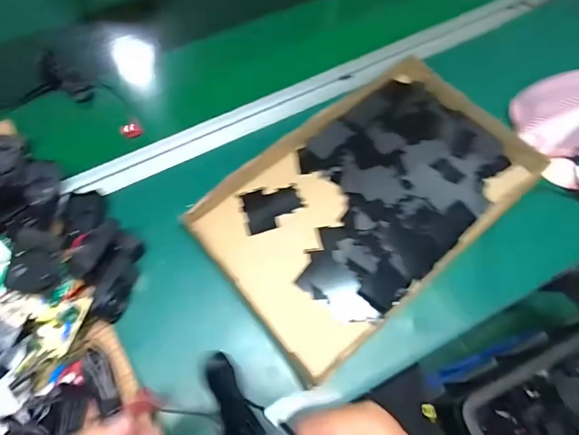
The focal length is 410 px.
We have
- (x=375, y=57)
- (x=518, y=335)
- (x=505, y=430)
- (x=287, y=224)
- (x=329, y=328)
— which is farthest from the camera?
(x=518, y=335)

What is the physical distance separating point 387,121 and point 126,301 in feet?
1.171

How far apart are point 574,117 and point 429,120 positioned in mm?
141

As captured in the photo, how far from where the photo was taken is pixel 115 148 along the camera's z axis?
551mm

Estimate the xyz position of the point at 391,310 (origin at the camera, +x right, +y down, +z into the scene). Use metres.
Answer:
(0.096, 0.088, 0.407)

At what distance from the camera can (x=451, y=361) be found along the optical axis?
1.184 meters

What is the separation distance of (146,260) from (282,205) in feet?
0.514

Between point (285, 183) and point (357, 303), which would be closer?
point (357, 303)

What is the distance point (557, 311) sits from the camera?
105.3 centimetres

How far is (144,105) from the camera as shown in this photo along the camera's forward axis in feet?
1.976

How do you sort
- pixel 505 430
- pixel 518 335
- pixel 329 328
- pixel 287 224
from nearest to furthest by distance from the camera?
pixel 329 328 < pixel 287 224 < pixel 505 430 < pixel 518 335

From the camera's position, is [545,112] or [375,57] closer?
[545,112]

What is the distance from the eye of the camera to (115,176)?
0.448 m

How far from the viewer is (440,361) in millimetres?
1187

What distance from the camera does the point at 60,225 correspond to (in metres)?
0.411

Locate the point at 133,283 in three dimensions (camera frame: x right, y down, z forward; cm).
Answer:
(-16.0, 6.7, 40.6)

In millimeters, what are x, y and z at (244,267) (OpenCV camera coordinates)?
(-46, 49, 409)

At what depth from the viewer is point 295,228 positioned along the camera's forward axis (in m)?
0.439

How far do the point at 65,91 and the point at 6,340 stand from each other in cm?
31.7

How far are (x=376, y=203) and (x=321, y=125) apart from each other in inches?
4.72

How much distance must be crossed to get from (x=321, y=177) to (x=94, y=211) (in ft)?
0.829

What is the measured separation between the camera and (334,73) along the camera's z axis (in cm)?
54.5

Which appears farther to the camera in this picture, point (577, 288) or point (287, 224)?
point (577, 288)
